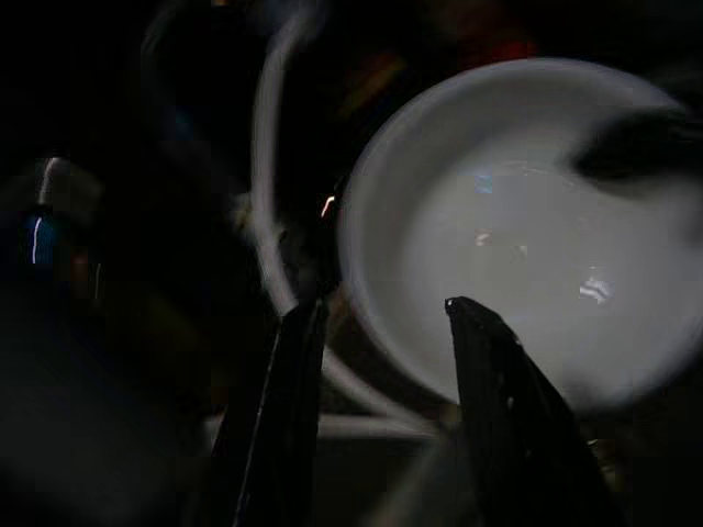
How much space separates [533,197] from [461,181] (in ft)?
0.104

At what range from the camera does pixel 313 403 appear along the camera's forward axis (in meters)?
0.084

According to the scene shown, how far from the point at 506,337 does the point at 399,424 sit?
0.267m

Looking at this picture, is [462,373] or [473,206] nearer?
[462,373]

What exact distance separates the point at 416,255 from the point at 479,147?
5.5 centimetres

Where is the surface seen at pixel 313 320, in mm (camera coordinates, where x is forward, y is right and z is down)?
(93, -9, 13)

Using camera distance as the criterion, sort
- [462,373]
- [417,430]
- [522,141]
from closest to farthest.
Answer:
[462,373], [522,141], [417,430]

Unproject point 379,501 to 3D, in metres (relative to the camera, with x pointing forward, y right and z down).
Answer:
(0.429, 0.023, 0.235)

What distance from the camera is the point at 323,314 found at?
0.100 meters

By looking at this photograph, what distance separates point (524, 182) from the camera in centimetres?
19.6

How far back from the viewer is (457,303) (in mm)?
103

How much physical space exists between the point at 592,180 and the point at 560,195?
1.4 centimetres

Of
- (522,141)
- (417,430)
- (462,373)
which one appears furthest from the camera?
(417,430)

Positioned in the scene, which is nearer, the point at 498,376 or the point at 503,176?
the point at 498,376

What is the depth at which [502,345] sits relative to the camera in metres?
0.083

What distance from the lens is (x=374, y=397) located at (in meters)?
0.301

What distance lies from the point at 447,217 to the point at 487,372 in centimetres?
12.6

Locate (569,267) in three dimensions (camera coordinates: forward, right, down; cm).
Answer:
(19.2, 9.2, 0.4)

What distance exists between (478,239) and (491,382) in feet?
0.412

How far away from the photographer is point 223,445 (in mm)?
66

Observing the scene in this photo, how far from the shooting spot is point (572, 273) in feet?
0.628

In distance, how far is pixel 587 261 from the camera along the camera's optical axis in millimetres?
190

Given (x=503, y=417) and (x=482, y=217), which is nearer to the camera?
(x=503, y=417)
